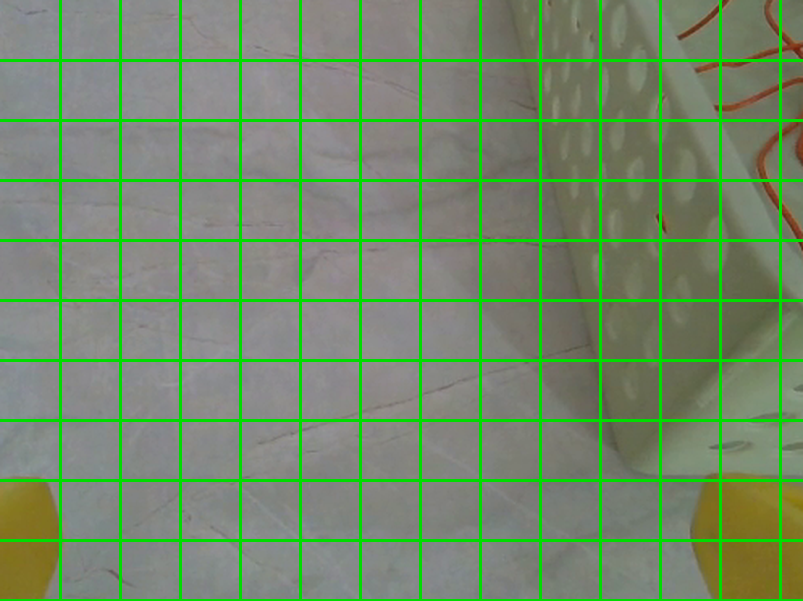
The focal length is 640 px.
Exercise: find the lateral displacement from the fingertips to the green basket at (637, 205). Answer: right by 5.3 centimeters
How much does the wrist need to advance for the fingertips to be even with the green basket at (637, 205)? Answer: about 5.2 centimeters
